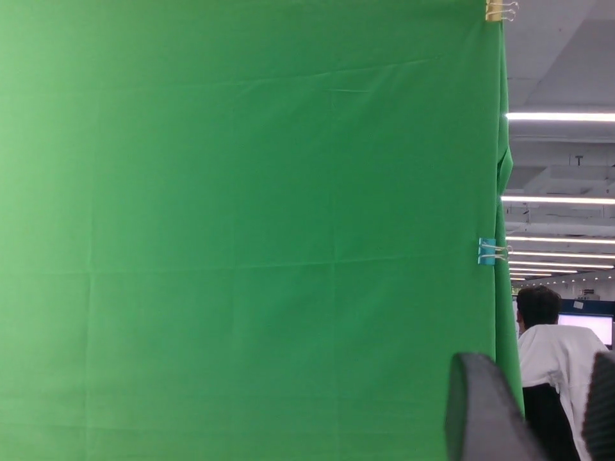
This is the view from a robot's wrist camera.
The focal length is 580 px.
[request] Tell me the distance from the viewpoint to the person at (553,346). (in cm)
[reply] The camera is 202.0 cm from the person at (553,346).
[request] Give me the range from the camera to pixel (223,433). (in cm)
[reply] About 72.4 cm.
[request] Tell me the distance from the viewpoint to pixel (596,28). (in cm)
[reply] Roughly 255.0 cm.
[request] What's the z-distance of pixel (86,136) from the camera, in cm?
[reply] About 81.8 cm.
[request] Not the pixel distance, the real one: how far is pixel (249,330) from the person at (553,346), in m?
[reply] The distance is about 1.616 m.
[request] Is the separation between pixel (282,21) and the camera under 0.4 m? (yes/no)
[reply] No.
